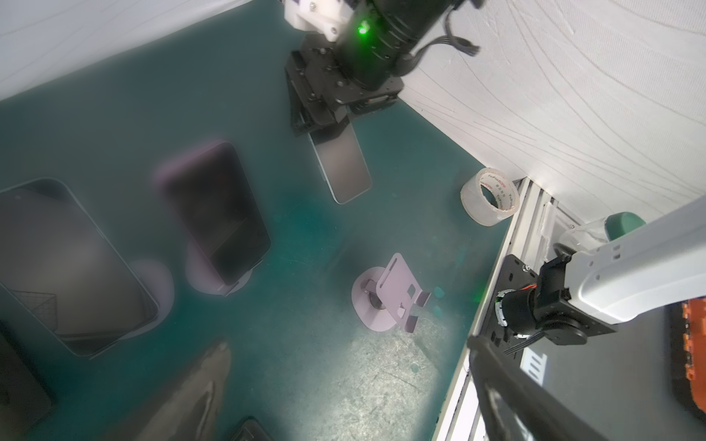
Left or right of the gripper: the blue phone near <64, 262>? left
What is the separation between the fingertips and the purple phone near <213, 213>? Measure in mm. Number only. 196
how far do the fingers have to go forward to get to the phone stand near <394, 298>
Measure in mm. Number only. 161
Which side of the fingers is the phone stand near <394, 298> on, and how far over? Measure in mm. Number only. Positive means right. +57
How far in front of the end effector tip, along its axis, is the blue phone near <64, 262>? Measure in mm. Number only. 110
